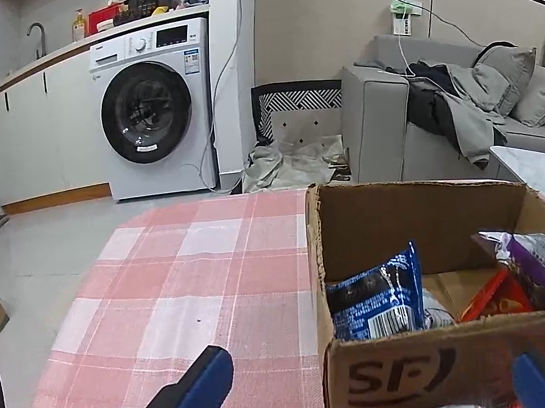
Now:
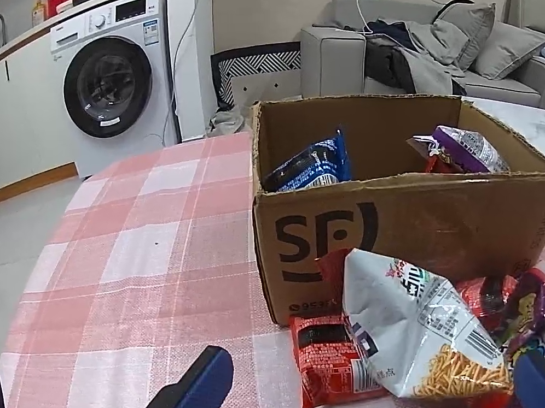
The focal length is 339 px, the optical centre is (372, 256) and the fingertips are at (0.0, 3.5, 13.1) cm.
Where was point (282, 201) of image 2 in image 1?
[360, 349]
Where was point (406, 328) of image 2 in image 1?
out of view
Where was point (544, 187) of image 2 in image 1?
out of view
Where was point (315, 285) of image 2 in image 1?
out of view
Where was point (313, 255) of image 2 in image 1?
[383, 389]
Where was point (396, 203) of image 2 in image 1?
[475, 345]
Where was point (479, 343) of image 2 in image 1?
out of view
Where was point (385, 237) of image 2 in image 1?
[458, 371]
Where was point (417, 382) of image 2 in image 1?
out of view
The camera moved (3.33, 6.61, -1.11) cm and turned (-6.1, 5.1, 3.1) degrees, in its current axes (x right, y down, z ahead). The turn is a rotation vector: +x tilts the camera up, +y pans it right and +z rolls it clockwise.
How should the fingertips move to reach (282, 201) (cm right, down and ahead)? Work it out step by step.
Match in image 1: (360, 349)
Lens distortion: small
Corrected for the turn = (360, 349) rotated by (6.1, -5.1, -3.1) degrees = (334, 313)
Shift in y = 313 - 201 = 112 px
Pixels from centre = 313 - 256 = 57 px
Depth = (focal length × move down - pixels from centre × move ahead) / shift = (339 × 6.61 - 57 × (-1.11)) / 112 = (2240.79 - (-63.27)) / 112 = 2304.06 / 112 = 20.6 cm
Right of the camera ≈ -5.7 cm
Down from the camera ≈ -3.5 cm
Offset = (right, down, depth) - fingertips = (-5.7, -3.5, 20.6) - (0.0, 3.5, 13.1) = (-5.7, -7.0, 7.5) cm
Between the fingers? no
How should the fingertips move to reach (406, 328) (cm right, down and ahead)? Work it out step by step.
Match in image 1: out of view, so can't triangulate
Depth ≈ 18.0 cm
Right of the camera = (x - centre x) × depth / focal length = (406 - 372) × 18.0 / 339 = 1.8 cm
Down from the camera = (y - centre y) × depth / focal length = (328 - 256) × 18.0 / 339 = 3.8 cm
Offset = (right, down, depth) - fingertips = (1.8, 3.8, 18.0) - (0.0, 3.5, 13.1) = (1.8, 0.3, 4.9) cm
Between the fingers? no
